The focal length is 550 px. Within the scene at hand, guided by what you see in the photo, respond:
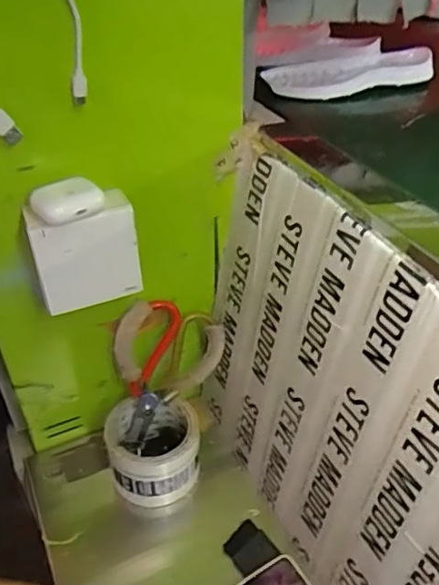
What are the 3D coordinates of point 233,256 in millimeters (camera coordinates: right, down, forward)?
(14, -36, 559)

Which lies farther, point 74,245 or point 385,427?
point 74,245

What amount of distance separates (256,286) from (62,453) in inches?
12.64

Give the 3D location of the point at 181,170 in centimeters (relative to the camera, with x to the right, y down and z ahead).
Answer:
(-3.5, -11.2, 50.7)

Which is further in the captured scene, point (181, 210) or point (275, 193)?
point (181, 210)

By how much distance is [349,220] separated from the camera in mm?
408

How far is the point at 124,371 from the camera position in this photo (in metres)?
0.580

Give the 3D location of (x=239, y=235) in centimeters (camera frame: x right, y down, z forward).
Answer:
(2.0, -5.6, 54.1)

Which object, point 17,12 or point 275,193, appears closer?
point 17,12

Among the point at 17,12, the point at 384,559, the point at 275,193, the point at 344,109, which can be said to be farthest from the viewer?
the point at 344,109

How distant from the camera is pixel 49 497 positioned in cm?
66.6

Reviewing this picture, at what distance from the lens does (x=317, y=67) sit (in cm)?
65.2

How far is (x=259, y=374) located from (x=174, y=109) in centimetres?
26.5

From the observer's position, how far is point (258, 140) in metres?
0.509

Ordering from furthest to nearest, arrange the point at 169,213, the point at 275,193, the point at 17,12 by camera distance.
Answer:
the point at 169,213 > the point at 275,193 > the point at 17,12

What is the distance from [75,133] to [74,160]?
2.6 cm

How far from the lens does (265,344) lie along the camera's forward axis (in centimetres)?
53.4

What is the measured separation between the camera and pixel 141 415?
0.603m

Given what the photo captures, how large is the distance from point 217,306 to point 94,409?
0.625ft

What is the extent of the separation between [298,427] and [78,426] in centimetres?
27.9

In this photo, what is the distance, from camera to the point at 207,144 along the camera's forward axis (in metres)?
0.498

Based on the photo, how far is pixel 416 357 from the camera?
364 mm

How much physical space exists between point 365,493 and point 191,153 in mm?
322
